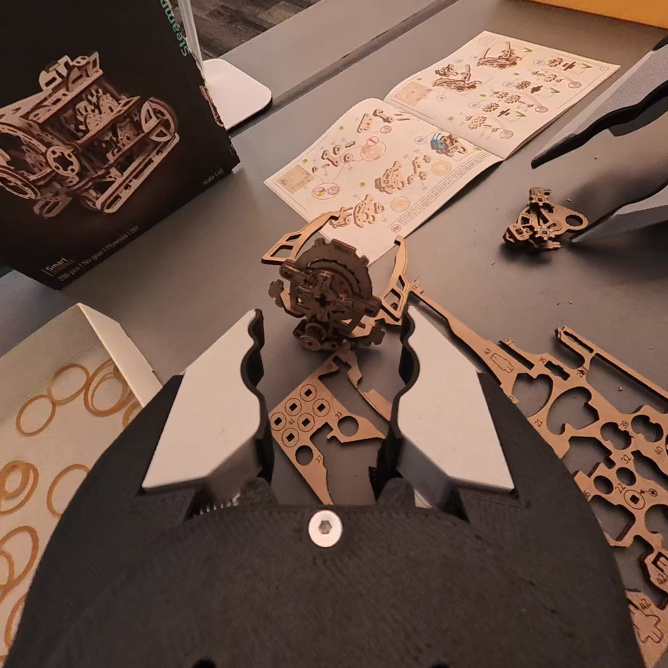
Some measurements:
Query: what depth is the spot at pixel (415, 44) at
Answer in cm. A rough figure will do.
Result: I'd estimate 32 centimetres.
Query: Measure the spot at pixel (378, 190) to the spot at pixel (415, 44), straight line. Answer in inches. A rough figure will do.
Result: Estimated: 9 inches.
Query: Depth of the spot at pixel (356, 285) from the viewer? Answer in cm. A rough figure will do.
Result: Roughly 13 centimetres.
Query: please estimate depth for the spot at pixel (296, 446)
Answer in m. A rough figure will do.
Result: Depth: 0.16 metres.
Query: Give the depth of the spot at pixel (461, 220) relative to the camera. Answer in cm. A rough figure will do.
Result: 21 centimetres or so.
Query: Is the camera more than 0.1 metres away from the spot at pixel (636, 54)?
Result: Yes
